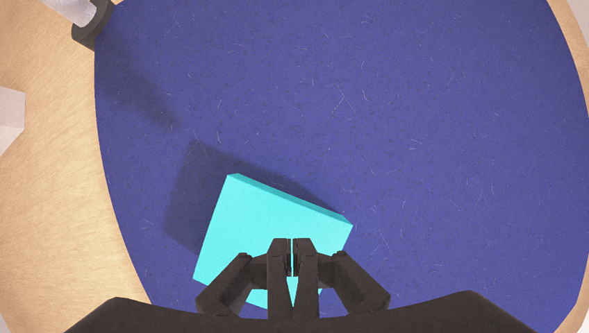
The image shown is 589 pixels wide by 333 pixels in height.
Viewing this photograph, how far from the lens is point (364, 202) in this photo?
9.83 inches

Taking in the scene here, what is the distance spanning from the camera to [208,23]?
0.242 meters

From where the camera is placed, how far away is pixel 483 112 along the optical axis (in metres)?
0.254

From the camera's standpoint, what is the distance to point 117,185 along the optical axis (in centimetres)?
24.1

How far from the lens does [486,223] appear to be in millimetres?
256

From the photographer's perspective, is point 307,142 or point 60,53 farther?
point 60,53

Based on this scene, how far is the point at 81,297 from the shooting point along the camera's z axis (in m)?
0.843

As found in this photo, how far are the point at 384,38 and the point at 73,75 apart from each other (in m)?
1.525

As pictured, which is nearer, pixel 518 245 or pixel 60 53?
pixel 518 245

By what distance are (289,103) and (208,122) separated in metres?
0.091

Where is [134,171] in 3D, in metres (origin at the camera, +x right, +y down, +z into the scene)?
(-0.197, 0.006, 0.242)

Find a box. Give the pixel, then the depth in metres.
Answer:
(260,222), 0.202 metres

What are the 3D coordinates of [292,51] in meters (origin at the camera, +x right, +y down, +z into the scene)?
(-0.003, -0.132, 0.246)

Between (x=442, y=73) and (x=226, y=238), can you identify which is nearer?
(x=226, y=238)

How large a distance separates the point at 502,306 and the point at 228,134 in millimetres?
559

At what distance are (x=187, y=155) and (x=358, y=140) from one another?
19.1cm

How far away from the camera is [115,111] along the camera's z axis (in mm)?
240

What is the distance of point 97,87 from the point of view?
23.8 centimetres
